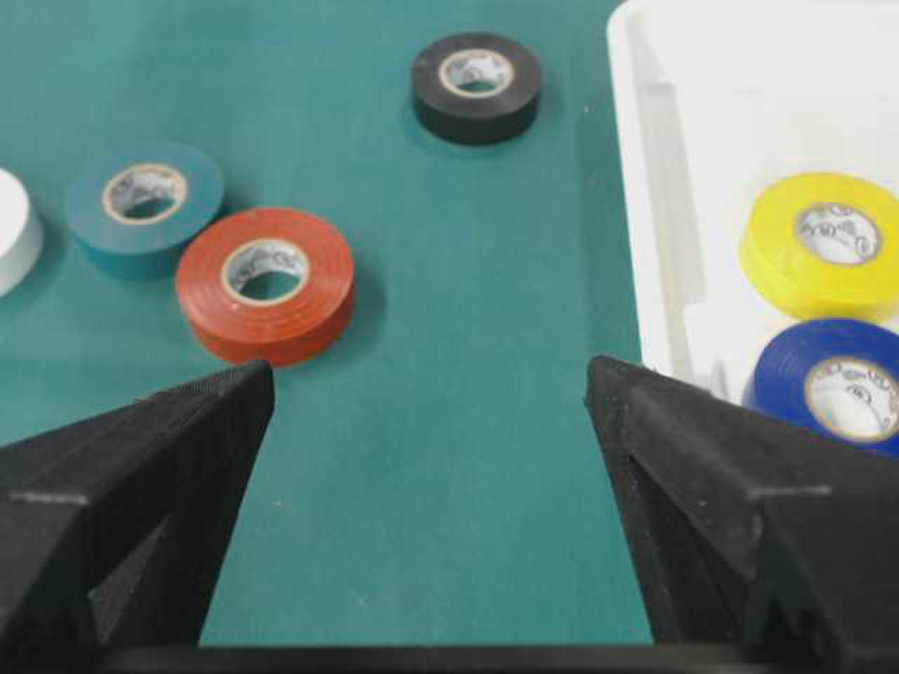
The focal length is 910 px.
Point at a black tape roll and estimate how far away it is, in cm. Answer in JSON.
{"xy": [475, 80], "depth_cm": 46.8}
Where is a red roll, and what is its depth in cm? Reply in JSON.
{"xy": [288, 329], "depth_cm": 36.1}
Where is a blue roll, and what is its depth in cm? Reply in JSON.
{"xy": [142, 200], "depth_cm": 42.2}
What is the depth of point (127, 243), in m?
0.387
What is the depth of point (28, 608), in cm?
8.1
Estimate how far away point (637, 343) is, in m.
0.379
